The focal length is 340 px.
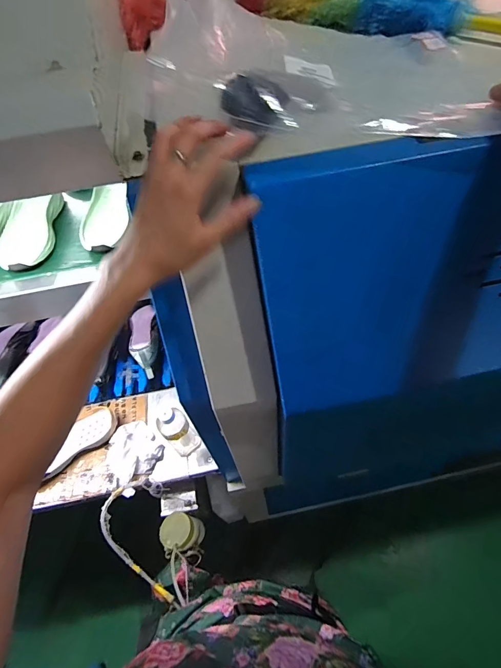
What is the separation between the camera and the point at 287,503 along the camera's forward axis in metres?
1.305

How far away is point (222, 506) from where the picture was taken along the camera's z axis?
1.189 metres

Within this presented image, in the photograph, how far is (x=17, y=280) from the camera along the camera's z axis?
0.684 metres

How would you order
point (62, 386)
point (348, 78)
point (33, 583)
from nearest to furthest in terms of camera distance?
point (62, 386) < point (348, 78) < point (33, 583)

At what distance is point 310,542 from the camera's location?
135.8cm

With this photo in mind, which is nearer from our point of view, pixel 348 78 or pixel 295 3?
pixel 348 78

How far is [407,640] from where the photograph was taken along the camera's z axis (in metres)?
1.138

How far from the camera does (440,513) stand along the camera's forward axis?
1206 millimetres

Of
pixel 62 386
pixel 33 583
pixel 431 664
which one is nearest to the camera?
pixel 62 386

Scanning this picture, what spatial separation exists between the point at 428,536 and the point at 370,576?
263 mm

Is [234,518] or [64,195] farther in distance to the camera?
[234,518]

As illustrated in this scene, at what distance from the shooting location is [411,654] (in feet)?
3.682

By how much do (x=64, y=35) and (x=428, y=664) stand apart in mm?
1748

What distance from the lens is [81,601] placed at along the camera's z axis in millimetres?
1279

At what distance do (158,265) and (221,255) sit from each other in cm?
8.7

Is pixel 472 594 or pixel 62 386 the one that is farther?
pixel 472 594

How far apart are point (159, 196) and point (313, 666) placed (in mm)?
371

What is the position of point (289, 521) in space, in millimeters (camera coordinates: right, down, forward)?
(156, 758, 1380)

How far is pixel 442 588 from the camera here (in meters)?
1.143

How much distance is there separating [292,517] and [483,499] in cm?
68.4

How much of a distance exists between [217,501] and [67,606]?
690mm

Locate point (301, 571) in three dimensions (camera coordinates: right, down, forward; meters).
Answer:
(0.198, 0.915, 1.317)

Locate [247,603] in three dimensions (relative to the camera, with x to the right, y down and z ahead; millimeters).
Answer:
(-5, 365, 463)
